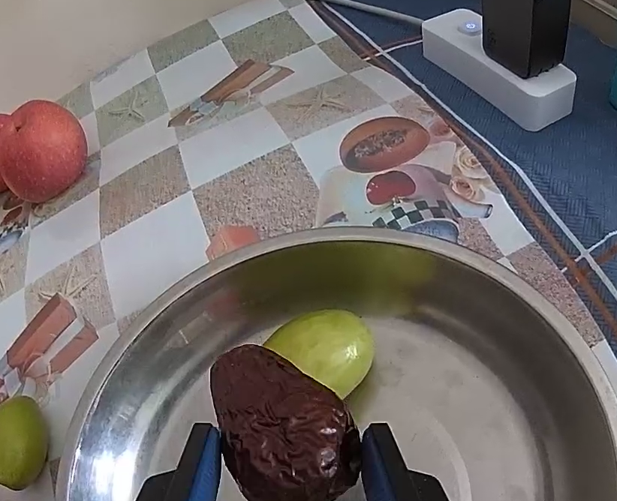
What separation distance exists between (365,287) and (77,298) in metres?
0.166

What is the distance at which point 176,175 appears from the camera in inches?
10.97

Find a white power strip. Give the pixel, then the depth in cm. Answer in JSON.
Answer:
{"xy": [499, 77], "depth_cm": 25.3}

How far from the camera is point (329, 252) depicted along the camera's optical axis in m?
0.200

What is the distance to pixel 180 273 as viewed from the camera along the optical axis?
0.238 m

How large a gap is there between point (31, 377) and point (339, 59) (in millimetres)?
305

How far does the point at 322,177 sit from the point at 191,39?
0.759 ft

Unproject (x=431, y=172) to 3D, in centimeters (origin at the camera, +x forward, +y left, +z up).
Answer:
(23.7, -6.5, 4.2)

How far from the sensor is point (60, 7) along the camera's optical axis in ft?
1.146

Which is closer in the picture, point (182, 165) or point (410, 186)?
point (410, 186)

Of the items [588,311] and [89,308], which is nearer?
[588,311]

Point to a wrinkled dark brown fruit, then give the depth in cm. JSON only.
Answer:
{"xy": [285, 433], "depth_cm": 10.2}

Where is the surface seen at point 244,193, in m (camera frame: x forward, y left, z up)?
(0.255, 0.035, 0.032)

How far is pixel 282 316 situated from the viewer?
8.28 inches

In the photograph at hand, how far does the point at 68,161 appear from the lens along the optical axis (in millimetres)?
301

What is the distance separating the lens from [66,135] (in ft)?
0.969

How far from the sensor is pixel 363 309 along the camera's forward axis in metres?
0.204

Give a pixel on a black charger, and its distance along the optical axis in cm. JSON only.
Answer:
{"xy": [525, 17], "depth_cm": 20.9}

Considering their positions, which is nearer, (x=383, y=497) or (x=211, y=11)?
(x=383, y=497)

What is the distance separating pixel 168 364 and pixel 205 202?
3.89 inches
